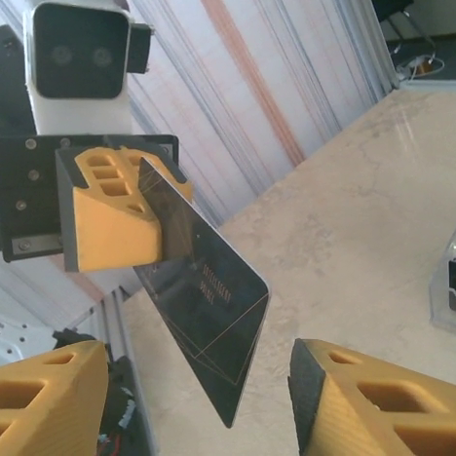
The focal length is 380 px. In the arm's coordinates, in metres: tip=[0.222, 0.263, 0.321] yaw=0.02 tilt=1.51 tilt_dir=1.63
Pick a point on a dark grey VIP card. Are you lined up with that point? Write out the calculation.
Dark grey VIP card: pixel (210, 297)
Where the gripper would land if lowered vertically: (231, 391)
Gap right in the picture ≈ 0.003 m
Gap up in the picture ≈ 0.020 m
Picture right, in the arm's axes = (cos(yaw), sin(yaw)) = (cos(0.02), sin(0.02)) = (1.000, 0.020)
Picture up, in the arm's axes = (-sin(yaw), cos(yaw)) = (-0.020, 1.000)
Move = gap right × picture right + gap up × picture up = 0.003 × (1.000, 0.020) + 0.020 × (-0.020, 1.000) = (0.003, 0.020) m
Goal = tip + move = (0.222, 0.263) + (0.003, 0.020) = (0.225, 0.283) m
Length of the move = √(0.003² + 0.020²) = 0.02022 m
Lined up (within 0.02 m)? 0.02022 ≥ 0.02, so no
